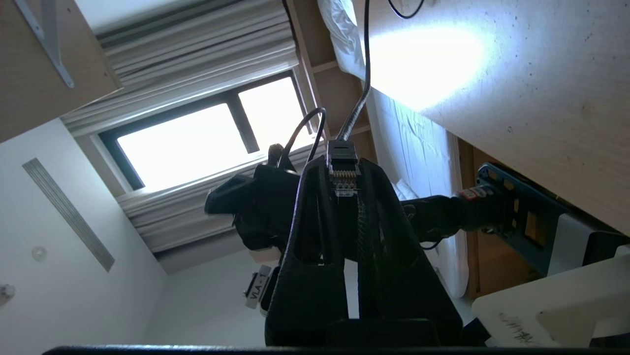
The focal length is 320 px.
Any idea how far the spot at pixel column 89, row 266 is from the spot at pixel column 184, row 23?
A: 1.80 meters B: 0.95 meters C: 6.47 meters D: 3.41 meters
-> A
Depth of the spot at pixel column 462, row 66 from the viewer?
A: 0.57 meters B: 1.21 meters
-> A
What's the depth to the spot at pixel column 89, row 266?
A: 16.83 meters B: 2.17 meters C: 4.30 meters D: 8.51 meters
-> B
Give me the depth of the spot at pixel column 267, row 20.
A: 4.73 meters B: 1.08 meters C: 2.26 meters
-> C
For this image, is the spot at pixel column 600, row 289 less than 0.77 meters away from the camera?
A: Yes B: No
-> A
